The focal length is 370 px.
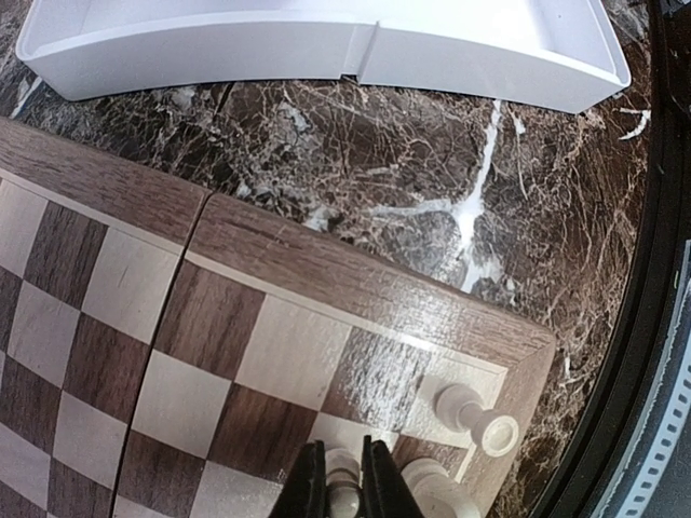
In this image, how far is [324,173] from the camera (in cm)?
14.5

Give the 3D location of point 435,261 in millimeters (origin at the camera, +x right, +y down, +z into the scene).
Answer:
(41, 0, 149)

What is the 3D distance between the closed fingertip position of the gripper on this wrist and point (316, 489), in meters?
0.026

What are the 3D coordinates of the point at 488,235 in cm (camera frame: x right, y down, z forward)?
(6.7, -1.1, 15.3)

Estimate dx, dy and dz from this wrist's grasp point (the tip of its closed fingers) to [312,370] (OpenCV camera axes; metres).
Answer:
(-0.010, -0.019, 0.022)

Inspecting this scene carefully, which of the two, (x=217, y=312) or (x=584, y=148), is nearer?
(x=217, y=312)

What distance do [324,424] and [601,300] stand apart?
0.156 meters

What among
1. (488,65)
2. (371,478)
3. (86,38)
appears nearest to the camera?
(371,478)

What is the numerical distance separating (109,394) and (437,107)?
0.176 metres

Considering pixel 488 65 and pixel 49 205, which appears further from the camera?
pixel 488 65

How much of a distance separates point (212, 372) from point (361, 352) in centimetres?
4.8

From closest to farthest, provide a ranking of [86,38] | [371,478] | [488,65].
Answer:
[371,478]
[86,38]
[488,65]

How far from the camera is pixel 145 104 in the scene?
5.36 inches

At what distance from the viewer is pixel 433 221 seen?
0.150 meters

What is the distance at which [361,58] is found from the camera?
0.132m

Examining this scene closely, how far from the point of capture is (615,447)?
158 mm

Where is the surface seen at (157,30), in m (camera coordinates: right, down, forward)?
(-0.061, -0.078, 0.099)

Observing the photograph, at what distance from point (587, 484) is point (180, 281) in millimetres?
237

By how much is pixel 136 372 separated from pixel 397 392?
0.087 metres

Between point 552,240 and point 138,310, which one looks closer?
point 138,310

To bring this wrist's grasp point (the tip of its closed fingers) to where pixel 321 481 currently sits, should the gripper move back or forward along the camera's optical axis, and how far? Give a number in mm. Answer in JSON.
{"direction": "back", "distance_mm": 21}

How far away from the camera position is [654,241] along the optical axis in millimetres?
171

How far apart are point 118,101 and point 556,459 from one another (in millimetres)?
277

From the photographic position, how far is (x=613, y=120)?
0.172 metres

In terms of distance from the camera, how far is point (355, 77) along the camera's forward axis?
0.491 feet

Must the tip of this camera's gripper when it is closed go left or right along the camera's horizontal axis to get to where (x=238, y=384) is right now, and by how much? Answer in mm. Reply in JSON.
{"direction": "left", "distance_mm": 34}

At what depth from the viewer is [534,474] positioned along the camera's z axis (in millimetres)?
151
